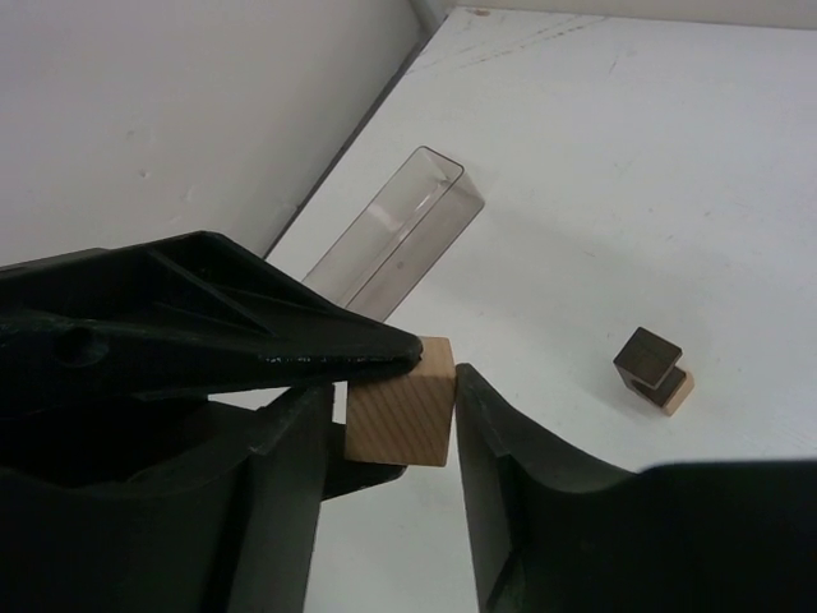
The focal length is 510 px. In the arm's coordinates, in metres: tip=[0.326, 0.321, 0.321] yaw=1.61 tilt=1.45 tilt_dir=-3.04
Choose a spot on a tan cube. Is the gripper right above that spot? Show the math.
Tan cube: pixel (398, 418)
Going straight down, the gripper lands at: (393, 375)
Gap right in the picture ≈ 0.003 m
Gap up in the picture ≈ -0.014 m
Picture right, in the arm's axes = (cos(yaw), sin(yaw)) = (cos(1.61), sin(1.61)) = (-0.039, 0.999)
Picture up, in the arm's axes = (-sin(yaw), cos(yaw)) = (-0.999, -0.039)
Move = gap right × picture right + gap up × picture up = 0.003 × (-0.039, 0.999) + (-0.014) × (-0.999, -0.039) = (0.014, 0.004) m
New position = tip + move = (0.326, 0.321) + (0.014, 0.004) = (0.340, 0.325) m
Distance to move = √(0.014² + 0.004²) = 0.015 m
Lined up (within 0.02 m)? 0.015 < 0.02, so yes
